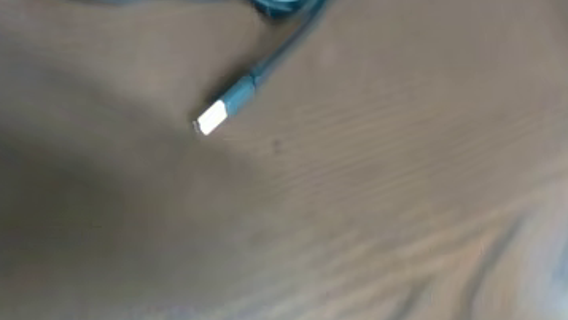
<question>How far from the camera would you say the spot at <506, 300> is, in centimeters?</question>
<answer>27.4 cm</answer>
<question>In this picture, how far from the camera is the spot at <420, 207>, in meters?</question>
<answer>0.270 m</answer>
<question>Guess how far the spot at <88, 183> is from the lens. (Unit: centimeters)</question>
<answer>20.9 cm</answer>
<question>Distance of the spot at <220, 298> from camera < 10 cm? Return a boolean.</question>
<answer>False</answer>
